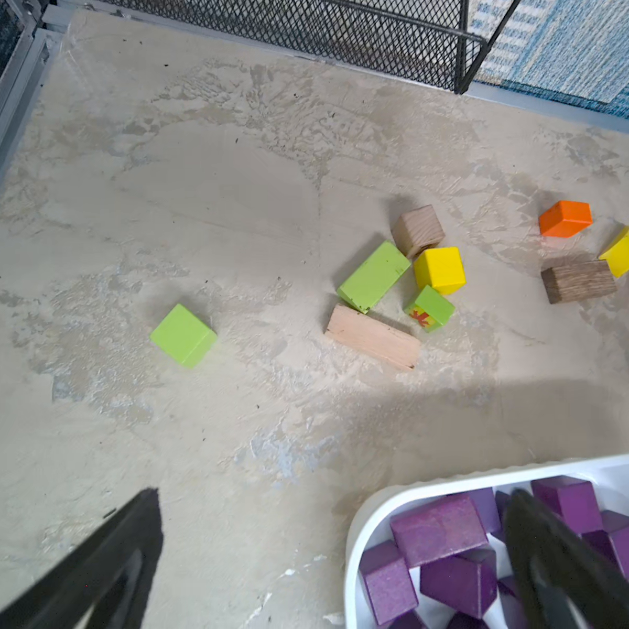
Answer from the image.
the green block at pixel (385, 265) ahead of fingertips along the tool axis ... 8.4 inches
fingertips to the purple brick at pixel (391, 597) ... 7.1 inches
measured fingertip distance to the green cube at pixel (430, 308) ... 7.8 inches
end effector lateral offset to the green block at pixel (385, 265) ... Right 1.6 inches
